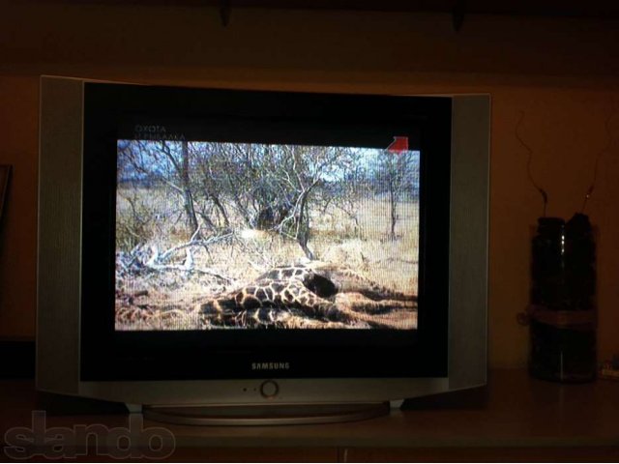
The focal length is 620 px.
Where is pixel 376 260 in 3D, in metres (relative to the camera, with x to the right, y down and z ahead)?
(0.15, 0.06, 1.36)

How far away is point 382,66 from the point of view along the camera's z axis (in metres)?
1.76

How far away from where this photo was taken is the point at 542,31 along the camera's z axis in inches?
70.4

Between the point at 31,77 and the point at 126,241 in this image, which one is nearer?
the point at 126,241

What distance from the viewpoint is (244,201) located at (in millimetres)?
1325

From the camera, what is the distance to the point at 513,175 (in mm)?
1782

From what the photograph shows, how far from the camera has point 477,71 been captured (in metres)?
1.77

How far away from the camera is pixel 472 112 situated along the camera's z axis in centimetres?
140

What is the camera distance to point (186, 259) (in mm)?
1308

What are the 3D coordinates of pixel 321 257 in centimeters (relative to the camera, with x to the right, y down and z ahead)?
(3, 6, 134)

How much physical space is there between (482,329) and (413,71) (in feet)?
2.55

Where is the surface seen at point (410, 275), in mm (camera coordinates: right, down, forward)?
(224, 97, 1368)

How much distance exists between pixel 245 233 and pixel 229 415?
1.25 feet

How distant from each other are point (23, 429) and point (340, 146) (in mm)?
856

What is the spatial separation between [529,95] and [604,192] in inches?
14.1

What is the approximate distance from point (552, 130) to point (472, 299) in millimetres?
684

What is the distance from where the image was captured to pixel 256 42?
1737 mm

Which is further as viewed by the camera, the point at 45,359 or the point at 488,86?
the point at 488,86

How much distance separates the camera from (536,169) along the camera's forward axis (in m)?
1.78

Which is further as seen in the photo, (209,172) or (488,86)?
(488,86)

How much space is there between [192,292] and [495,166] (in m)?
0.97
